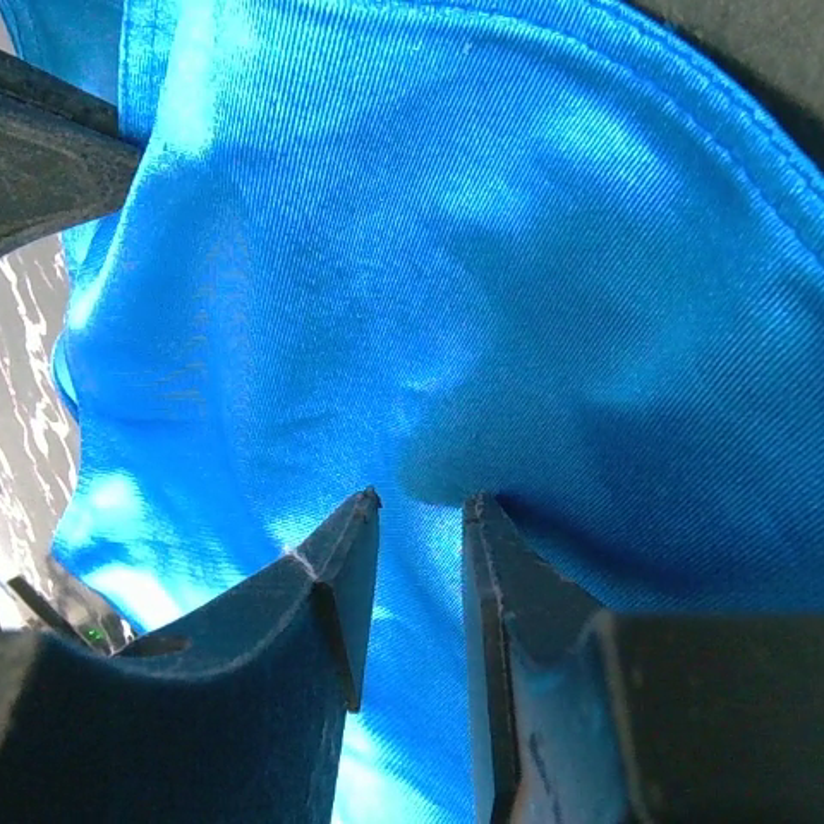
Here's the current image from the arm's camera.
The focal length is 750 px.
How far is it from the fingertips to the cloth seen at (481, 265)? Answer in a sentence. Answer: Right now, the cloth seen at (481, 265) is 5.2 cm from the gripper tips.
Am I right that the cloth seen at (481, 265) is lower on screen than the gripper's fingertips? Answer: No.
